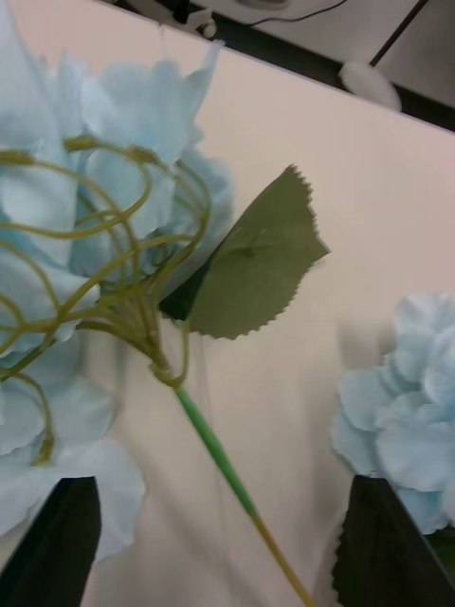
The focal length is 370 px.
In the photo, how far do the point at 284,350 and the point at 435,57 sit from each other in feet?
7.761

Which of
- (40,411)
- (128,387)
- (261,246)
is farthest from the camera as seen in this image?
(261,246)

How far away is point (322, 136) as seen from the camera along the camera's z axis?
27.7 cm

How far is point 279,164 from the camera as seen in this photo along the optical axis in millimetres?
241

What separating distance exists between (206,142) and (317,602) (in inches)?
9.12

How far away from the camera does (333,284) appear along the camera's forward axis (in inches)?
8.57

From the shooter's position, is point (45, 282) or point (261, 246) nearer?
point (45, 282)

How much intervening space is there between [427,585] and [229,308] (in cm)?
12.0

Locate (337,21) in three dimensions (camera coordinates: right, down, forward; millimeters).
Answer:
(509, -1284, 1667)

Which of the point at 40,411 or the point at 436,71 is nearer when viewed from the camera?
the point at 40,411

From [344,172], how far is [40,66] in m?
0.228

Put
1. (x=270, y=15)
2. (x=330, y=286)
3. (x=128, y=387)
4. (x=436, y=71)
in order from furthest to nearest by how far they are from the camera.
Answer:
(x=436, y=71)
(x=270, y=15)
(x=330, y=286)
(x=128, y=387)

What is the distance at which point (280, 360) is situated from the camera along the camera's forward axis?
18.1 centimetres

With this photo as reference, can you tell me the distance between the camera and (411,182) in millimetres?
305

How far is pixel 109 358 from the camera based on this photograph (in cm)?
14.8

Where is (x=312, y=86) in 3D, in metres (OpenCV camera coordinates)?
(0.070, -0.176, 0.299)

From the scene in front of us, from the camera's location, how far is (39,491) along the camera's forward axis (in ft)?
0.373

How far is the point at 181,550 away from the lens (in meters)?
0.131

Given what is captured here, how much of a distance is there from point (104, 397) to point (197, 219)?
0.234ft

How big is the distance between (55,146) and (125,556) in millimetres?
129

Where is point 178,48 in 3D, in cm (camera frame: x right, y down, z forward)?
(-3.1, -17.1, 24.6)

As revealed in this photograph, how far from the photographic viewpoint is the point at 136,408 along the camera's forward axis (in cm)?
14.5

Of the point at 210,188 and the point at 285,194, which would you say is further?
the point at 285,194
